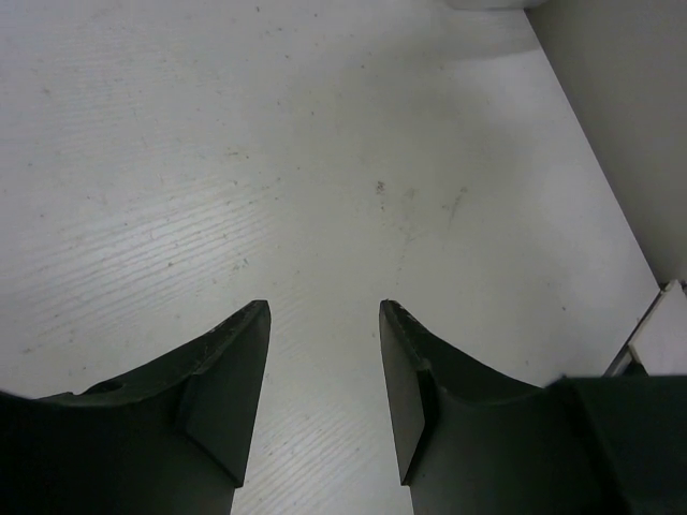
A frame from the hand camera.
what is distance between the spot at (180, 352) and the spot at (209, 308)
a. 0.086 m
b. 0.146 m

b

What's the depth of the spot at (243, 332) in this frame?
a. 0.057 m
b. 0.114 m

b

camera to the spot at (417, 500) distance pls
a. 0.088 m
b. 0.051 m

a

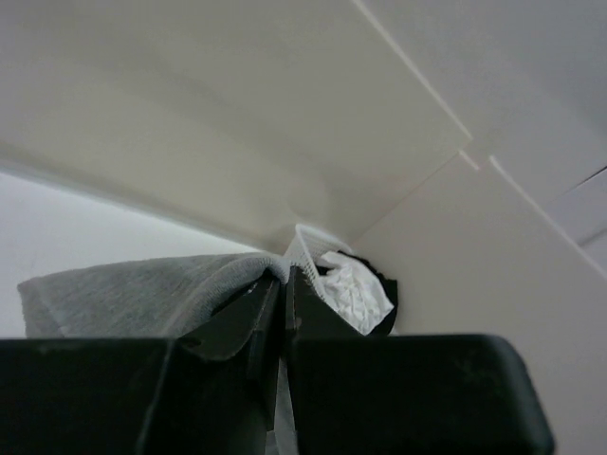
what is distance between the spot at (606, 320) and the spot at (140, 115)
a. 0.896 m
b. 0.445 m

a

What's the depth of the spot at (268, 78) in this frame?
a. 0.629 m
b. 0.408 m

a

camera to the spot at (458, 132) distance pls
a. 1.714 m
b. 0.453 m
c. 0.881 m
d. 3.333 m

c

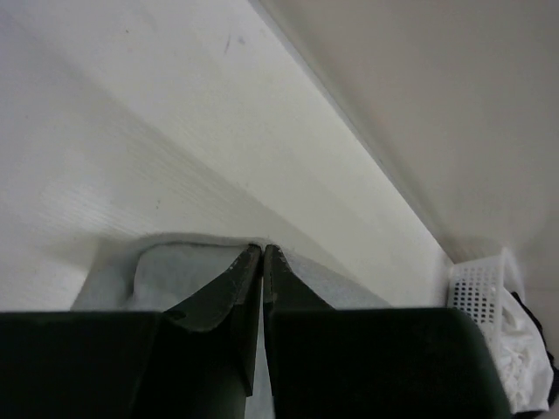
what is distance between the spot at (507, 150) and the spot at (128, 171)
a. 0.466 m
b. 0.139 m
c. 0.208 m
d. 0.311 m

a

What's the depth of the spot at (509, 95) in this frame?
a. 0.181 m
b. 0.791 m
c. 0.378 m

c

camera to the spot at (529, 242) distance pls
a. 0.325 m
b. 0.169 m
c. 0.087 m
d. 0.626 m

d

